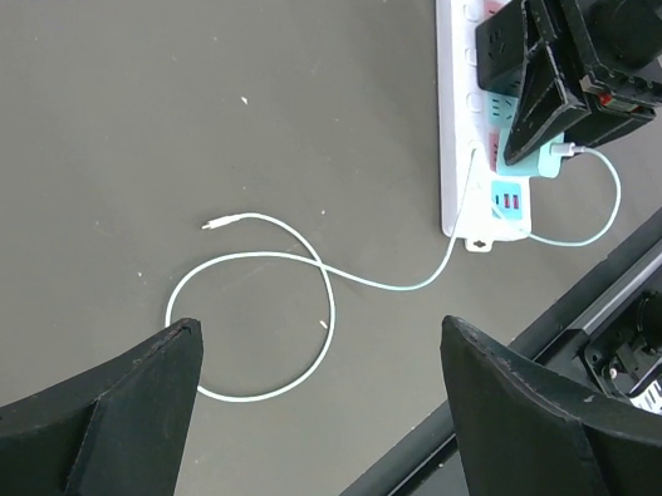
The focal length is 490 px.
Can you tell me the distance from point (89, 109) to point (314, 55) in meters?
0.18

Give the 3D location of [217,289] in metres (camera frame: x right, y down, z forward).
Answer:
(-0.084, 0.031, 0.359)

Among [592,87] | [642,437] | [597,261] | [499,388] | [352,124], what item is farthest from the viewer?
[597,261]

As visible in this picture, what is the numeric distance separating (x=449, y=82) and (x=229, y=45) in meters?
0.19

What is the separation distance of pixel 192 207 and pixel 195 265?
1.68 inches

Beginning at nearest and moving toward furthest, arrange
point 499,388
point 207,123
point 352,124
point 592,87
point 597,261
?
point 499,388
point 592,87
point 207,123
point 352,124
point 597,261

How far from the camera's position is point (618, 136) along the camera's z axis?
388mm

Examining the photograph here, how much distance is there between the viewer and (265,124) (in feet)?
1.28

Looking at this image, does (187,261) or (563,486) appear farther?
(187,261)

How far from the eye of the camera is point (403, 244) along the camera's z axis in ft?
1.39

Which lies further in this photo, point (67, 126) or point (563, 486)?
point (67, 126)

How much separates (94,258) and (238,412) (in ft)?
0.49

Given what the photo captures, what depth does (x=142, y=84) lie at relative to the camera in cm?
35.7

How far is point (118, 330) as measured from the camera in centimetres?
33.0

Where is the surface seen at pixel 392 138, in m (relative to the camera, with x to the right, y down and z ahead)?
(0.053, -0.095, 0.433)

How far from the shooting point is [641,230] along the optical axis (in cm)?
54.5

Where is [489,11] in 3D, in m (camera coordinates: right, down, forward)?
(0.143, -0.213, 0.452)

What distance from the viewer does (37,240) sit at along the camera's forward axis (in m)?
0.32

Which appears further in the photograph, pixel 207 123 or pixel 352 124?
pixel 352 124

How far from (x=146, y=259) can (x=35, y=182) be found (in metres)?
0.09

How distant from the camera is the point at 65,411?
0.252ft

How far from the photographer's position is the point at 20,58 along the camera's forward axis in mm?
328

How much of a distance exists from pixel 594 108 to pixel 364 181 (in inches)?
6.87
